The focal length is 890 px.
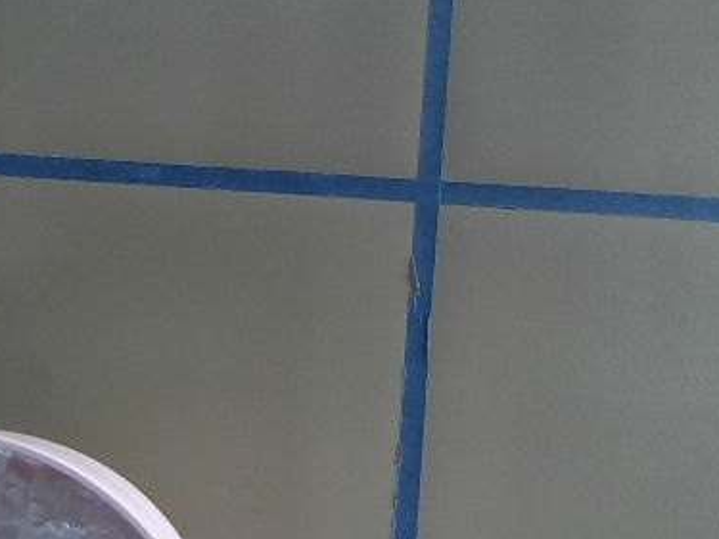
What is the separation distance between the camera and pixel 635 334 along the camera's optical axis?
0.38 metres

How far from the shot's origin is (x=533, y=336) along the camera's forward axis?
37.9cm

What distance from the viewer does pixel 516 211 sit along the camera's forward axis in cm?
37.9

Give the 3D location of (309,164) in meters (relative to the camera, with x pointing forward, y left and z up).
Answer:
(0.381, 0.022, 0.046)

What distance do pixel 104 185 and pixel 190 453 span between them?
0.12 meters

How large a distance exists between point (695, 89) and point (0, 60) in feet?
0.99

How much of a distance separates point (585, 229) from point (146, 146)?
19.2 centimetres

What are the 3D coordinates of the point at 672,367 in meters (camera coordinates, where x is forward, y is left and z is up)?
(0.378, -0.129, -0.040)

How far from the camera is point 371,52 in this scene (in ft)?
1.25

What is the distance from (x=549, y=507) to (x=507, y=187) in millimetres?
134

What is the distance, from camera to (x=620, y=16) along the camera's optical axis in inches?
14.86

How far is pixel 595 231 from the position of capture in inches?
14.89

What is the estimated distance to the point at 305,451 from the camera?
0.38 meters

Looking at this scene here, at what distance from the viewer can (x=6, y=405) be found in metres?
0.38

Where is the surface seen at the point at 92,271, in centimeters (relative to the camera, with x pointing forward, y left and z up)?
(38.3, 11.6, -0.1)

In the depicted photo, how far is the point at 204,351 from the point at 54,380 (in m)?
0.07

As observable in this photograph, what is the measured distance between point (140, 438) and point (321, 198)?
5.06 inches

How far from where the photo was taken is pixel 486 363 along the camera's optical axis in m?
0.38
